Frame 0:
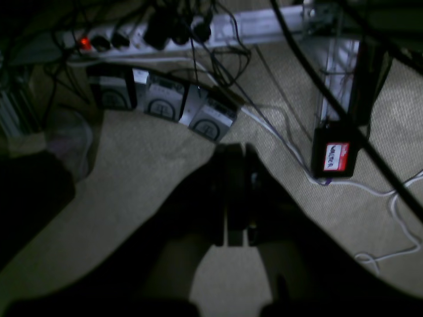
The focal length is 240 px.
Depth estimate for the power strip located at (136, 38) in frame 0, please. Depth: 51.4 centimetres.
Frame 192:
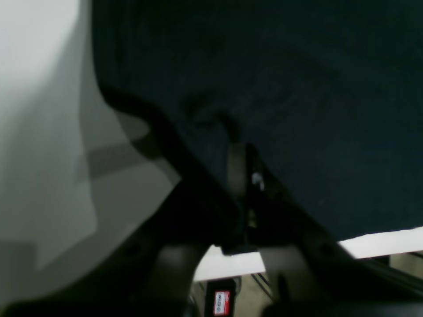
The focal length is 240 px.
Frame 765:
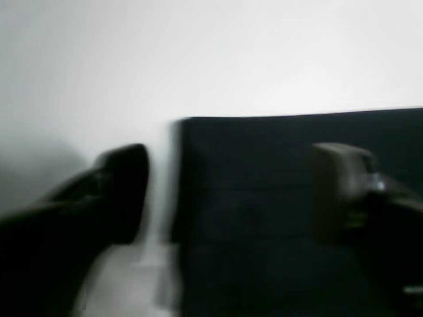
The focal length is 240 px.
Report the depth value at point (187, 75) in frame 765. 23.2 centimetres.
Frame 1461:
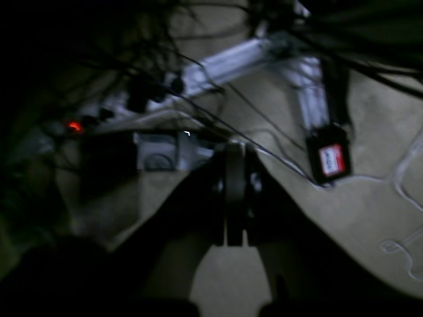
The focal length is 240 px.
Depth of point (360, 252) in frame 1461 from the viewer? Estimated at 78.5 centimetres.
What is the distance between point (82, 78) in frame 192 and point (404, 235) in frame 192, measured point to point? Best guess: 22.6 centimetres.
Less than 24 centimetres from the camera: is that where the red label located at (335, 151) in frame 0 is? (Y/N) N
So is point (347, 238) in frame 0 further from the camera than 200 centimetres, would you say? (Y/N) N
